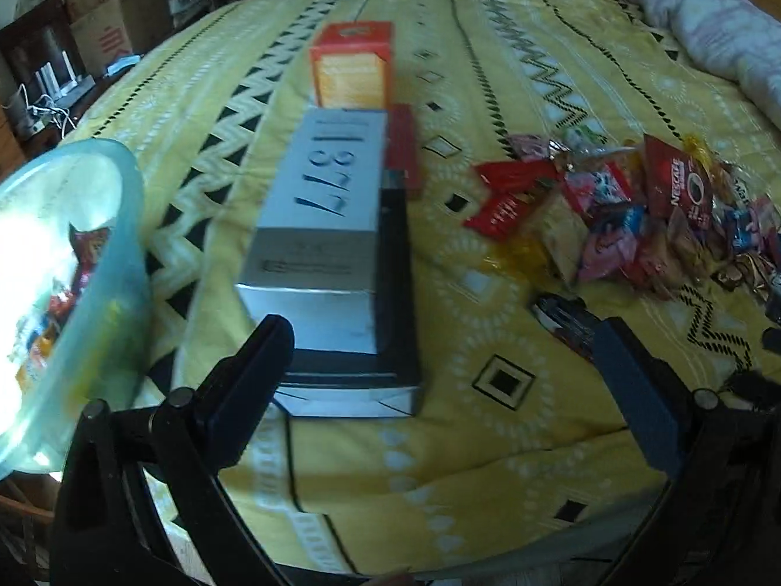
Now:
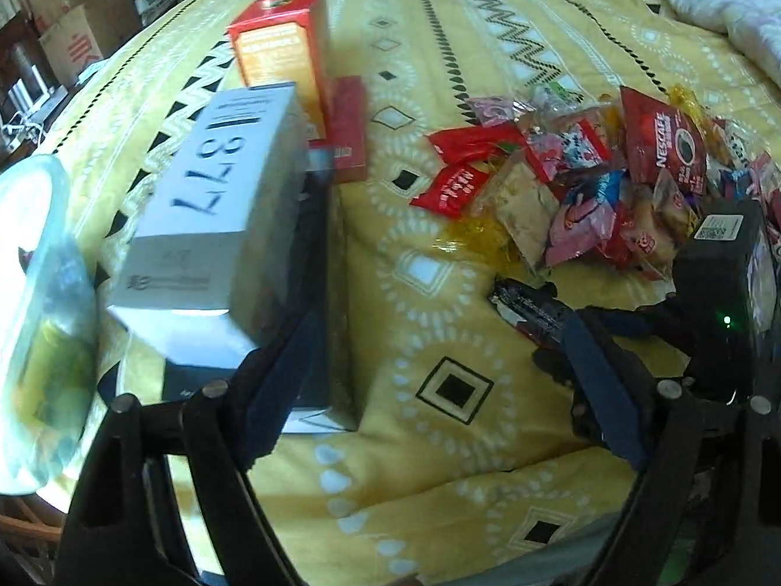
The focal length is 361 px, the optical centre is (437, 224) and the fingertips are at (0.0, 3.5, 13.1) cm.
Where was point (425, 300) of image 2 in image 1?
[476, 306]
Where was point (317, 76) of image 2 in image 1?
[387, 104]
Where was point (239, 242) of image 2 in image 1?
[373, 239]
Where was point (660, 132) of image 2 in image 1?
[675, 175]
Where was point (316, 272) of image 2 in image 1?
[400, 275]
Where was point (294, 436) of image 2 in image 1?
[359, 420]
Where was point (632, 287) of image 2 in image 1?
[647, 304]
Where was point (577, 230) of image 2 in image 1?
[606, 254]
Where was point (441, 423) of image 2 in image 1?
[493, 409]
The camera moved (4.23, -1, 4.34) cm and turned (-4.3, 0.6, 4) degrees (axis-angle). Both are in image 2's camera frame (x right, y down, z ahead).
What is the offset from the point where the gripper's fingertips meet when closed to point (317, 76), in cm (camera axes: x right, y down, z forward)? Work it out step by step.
Match in image 1: (387, 104)
Lens distortion: too large to triangulate
Estimated depth ≈ 27.8 cm
Right of the camera ≈ -10.3 cm
Down from the camera ≈ -12.7 cm
Offset = (right, down, depth) - fingertips = (-10.3, -12.7, 27.8) - (0.0, 3.5, 13.1) = (-10.3, -16.2, 14.7) cm
If I closed now, would that point be between the fingertips? no
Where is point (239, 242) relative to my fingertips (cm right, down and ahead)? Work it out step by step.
Match in image 1: (373, 239)
Lens distortion: too large to triangulate
Estimated depth ≈ 11.9 cm
Right of the camera ≈ -7.3 cm
Down from the camera ≈ 0.6 cm
Offset = (right, down, depth) - fingertips = (-7.3, 0.6, 11.9) - (0.0, 3.5, 13.1) = (-7.3, -2.9, -1.2) cm
If I closed now, would that point be between the fingertips? no
